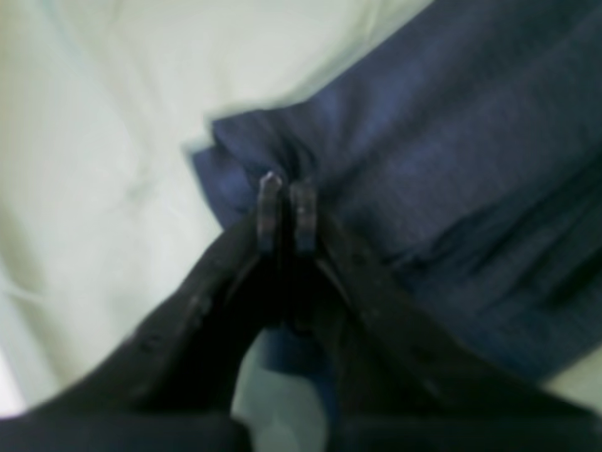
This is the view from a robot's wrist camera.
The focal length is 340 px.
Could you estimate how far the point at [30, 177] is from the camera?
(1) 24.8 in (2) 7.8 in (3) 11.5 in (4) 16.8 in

(2)

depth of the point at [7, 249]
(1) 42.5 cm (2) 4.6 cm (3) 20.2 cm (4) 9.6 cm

(3)

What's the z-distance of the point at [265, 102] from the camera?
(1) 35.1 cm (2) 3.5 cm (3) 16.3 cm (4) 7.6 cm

(3)

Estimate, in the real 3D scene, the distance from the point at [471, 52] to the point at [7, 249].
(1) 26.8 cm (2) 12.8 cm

(1)

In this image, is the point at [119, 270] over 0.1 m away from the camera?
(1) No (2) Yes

(2)

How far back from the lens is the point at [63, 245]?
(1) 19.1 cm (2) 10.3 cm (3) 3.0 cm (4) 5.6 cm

(1)

